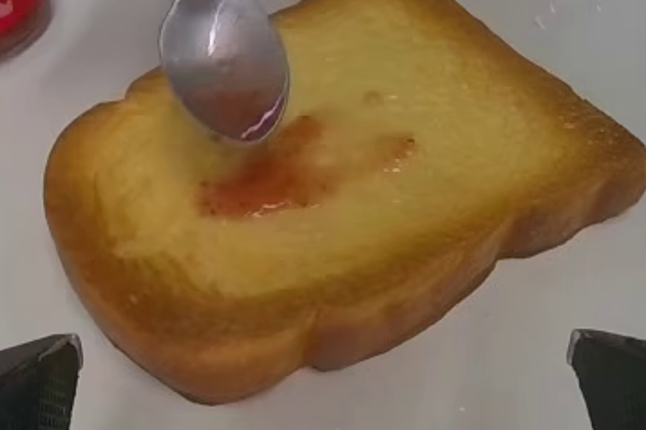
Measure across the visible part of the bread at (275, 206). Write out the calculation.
Physical size ≈ 13.2 cm
Edge pixels: (93, 315), (524, 59)
Apparent size = √((524 - 93)² + (315 - 59)²) = 501 px
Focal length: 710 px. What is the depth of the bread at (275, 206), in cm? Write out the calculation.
Distance = focal length · physical size / apparent size = 710 · 13.2 / 501 = 18.7 cm
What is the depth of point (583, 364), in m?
0.100
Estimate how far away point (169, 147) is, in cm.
18.8
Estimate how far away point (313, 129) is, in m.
0.186
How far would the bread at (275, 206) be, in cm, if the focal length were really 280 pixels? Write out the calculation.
Distance = focal length · physical size / apparent size = 280 · 13.2 / 501 = 7.4 cm
